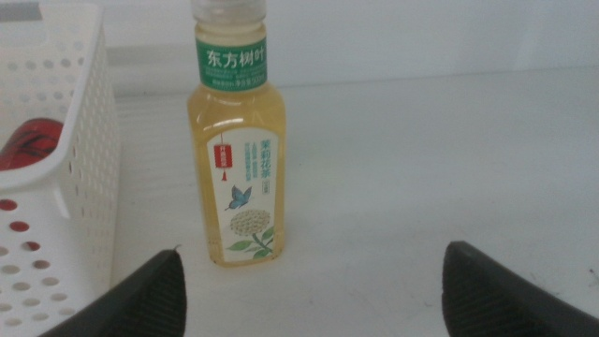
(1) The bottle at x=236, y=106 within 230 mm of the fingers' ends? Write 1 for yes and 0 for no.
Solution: 1
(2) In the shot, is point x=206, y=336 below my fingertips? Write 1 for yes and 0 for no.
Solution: 1
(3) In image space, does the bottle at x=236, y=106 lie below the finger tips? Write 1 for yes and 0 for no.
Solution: 0
